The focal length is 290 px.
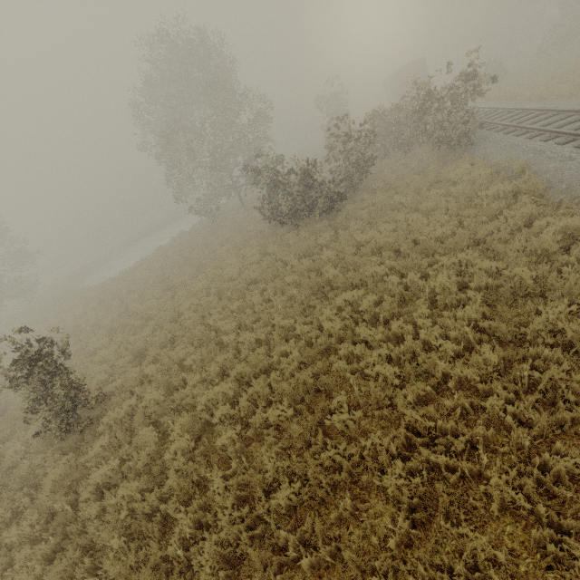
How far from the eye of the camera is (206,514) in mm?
5160

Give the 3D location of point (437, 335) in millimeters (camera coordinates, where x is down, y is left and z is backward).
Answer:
(944, -3037, -5980)

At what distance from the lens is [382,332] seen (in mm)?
6727

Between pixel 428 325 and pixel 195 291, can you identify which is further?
pixel 195 291

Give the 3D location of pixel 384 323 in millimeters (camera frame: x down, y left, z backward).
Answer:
(862, -2403, -7359)

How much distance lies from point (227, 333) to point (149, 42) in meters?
22.5

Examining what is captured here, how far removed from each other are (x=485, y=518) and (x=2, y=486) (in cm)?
1101

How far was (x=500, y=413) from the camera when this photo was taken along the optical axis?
4.35 m

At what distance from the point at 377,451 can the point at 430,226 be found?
7885mm

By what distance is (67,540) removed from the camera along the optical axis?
5.52 meters

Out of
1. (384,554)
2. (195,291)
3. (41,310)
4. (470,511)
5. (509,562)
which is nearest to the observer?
(509,562)

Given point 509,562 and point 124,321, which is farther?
point 124,321

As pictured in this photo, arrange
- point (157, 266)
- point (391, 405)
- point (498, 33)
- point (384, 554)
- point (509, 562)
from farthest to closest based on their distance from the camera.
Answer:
1. point (498, 33)
2. point (157, 266)
3. point (391, 405)
4. point (384, 554)
5. point (509, 562)

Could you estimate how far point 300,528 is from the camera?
409cm

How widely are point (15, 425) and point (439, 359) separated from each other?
1402 cm

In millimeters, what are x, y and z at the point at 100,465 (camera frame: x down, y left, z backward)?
(4101, 4440, -6781)

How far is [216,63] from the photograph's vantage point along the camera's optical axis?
71.9 feet

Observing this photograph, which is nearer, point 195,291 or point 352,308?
point 352,308

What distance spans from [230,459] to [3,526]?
5648 millimetres

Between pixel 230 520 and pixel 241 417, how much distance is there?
6.45 feet

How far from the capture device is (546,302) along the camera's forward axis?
5.79 meters

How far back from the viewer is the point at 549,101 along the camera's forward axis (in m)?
16.0

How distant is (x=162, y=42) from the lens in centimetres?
1991
